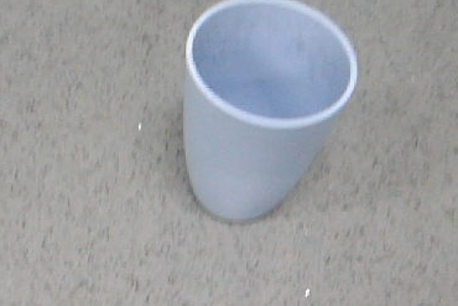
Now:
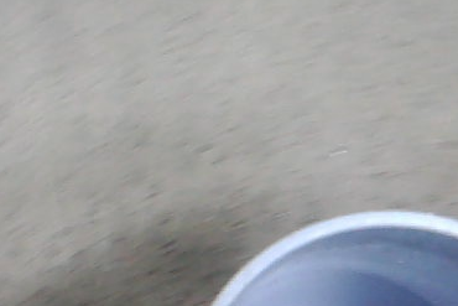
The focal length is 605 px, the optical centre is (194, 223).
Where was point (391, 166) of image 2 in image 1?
[454, 94]
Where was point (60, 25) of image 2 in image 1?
out of view
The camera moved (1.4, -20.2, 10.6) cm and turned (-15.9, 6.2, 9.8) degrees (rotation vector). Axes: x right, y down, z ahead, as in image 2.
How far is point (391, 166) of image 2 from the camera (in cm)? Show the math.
Match in image 1: (454, 94)
Lens distortion: small
Corrected for the turn = (454, 94) rotated by (15.9, -6.2, -9.8) degrees = (362, -130)
Shift in y = -130 - 166 = -296 px
Pixels from centre = -130 - 223 = -353 px
Depth = (focal length · move down - pixels from centre · move ahead) / shift = (605 · (-20.2) - (-353) · 10.6) / (-296) = (-12221 - (-3741.8)) / (-296) = -8479.2 / (-296) = 28.6 cm
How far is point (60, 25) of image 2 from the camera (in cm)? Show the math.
Match in image 1: out of view, so can't triangulate
Estimated depth ≈ 28.6 cm
